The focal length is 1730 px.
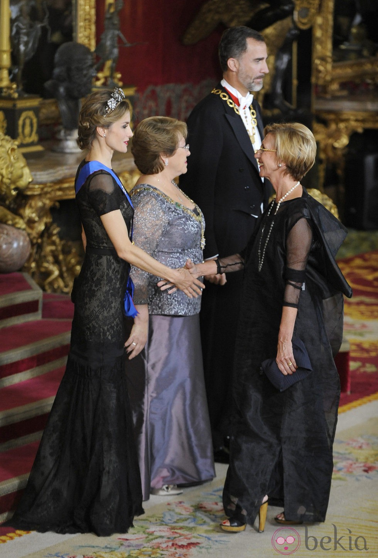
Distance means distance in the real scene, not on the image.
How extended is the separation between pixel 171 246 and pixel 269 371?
3.56 ft

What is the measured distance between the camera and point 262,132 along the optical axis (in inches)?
359

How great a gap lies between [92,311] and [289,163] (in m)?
1.01

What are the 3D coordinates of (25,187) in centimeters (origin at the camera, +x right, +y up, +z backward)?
(-110, 62, -1169)

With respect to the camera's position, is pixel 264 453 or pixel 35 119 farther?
pixel 35 119

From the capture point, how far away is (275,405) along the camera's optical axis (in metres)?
7.18

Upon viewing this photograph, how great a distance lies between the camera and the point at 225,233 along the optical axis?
8859mm

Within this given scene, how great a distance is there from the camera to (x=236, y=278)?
894 centimetres

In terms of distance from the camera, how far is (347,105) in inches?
781

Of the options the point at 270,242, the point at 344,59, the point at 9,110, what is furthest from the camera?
the point at 344,59

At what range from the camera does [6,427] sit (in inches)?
333

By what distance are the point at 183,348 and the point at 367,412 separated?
278 cm

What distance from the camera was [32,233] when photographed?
40.1 ft

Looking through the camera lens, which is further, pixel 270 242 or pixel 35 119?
pixel 35 119

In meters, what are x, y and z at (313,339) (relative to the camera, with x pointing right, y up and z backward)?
(0.51, -0.25, -7.12)

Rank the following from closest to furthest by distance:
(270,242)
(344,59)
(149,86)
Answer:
(270,242)
(149,86)
(344,59)

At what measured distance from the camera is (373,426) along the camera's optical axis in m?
10.1

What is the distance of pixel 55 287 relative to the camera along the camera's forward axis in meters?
13.1

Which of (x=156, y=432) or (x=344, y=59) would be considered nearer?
(x=156, y=432)

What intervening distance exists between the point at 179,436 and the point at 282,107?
1053cm

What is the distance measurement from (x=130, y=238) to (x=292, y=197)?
73 cm

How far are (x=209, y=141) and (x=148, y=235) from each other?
129 cm

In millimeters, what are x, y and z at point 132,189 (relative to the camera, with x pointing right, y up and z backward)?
(-252, 401, -7711)
